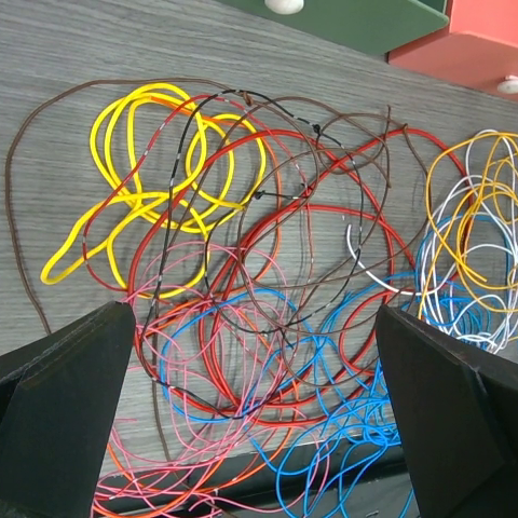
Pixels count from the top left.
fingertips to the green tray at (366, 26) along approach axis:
19.2 centimetres.
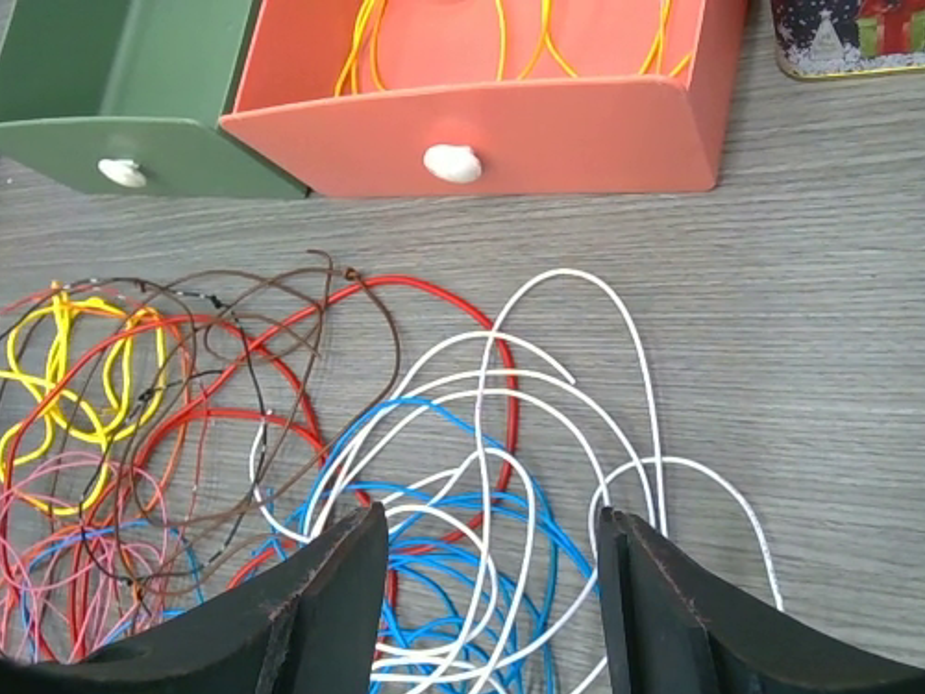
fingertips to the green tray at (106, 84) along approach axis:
34.9 centimetres.
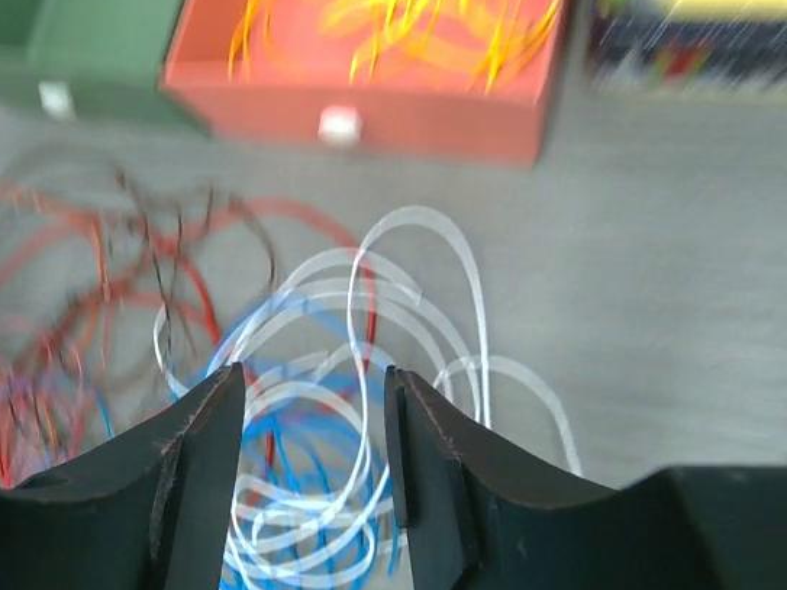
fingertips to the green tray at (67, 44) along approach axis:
32.7 centimetres.
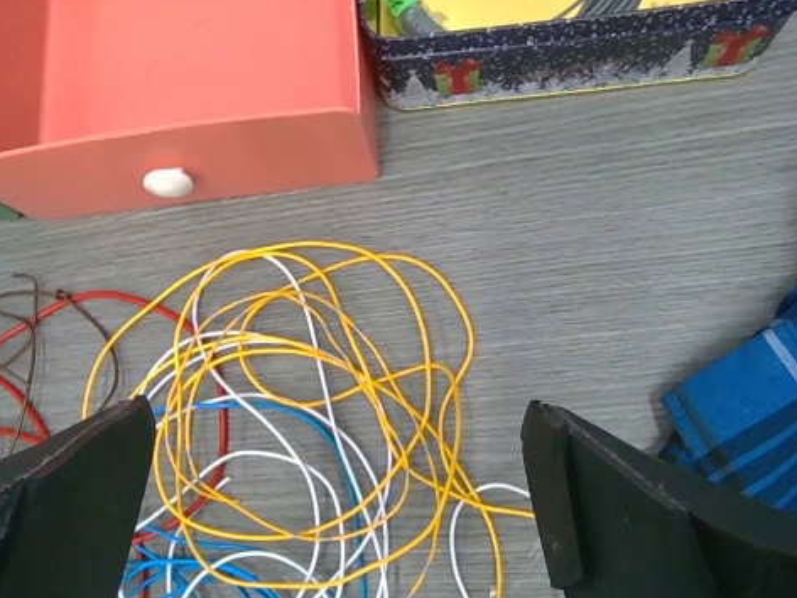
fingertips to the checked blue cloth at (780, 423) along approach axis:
4.6 centimetres.
